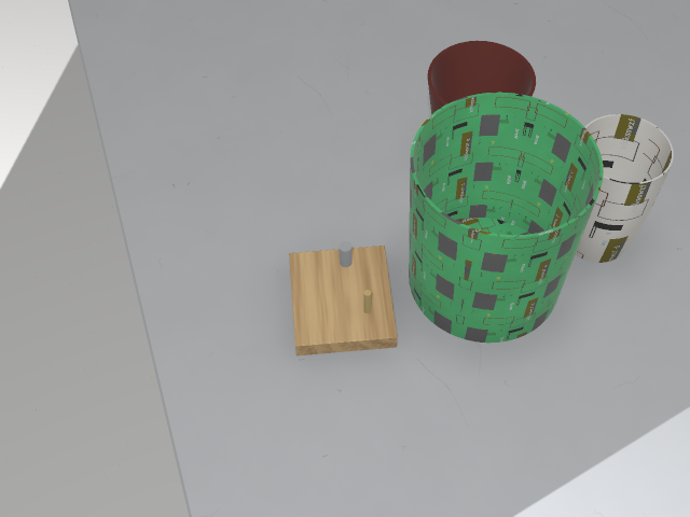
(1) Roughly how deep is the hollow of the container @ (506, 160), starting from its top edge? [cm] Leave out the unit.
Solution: 14.0
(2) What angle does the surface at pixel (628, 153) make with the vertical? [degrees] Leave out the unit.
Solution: 2
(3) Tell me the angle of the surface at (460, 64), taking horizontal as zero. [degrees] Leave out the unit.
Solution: 82
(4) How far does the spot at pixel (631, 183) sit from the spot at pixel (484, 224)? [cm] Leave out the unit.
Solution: 14.6
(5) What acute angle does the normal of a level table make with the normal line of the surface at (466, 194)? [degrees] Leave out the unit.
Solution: 88
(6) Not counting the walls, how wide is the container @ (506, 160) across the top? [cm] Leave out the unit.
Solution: 12.8
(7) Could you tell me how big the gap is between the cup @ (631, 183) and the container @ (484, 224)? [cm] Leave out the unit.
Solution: 0.6
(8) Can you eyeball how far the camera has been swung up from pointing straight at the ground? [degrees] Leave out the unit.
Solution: 35
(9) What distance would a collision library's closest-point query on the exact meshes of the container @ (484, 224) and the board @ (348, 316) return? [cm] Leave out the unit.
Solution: 1.7
